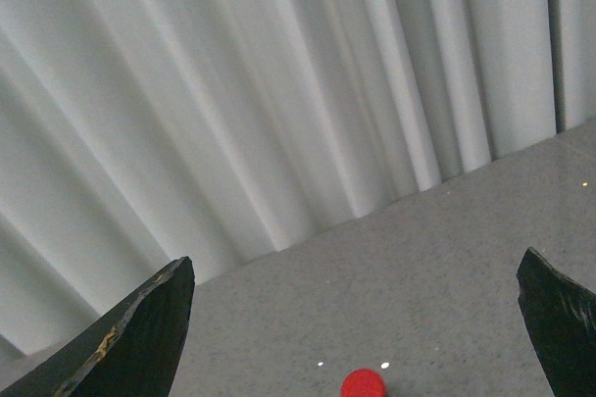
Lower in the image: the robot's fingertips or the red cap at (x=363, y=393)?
the red cap at (x=363, y=393)
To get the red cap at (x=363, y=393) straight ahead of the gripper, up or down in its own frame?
down
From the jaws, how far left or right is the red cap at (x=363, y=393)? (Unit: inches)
right: 1.3 inches
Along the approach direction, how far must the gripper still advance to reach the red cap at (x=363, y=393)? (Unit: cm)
approximately 11.2 centimetres
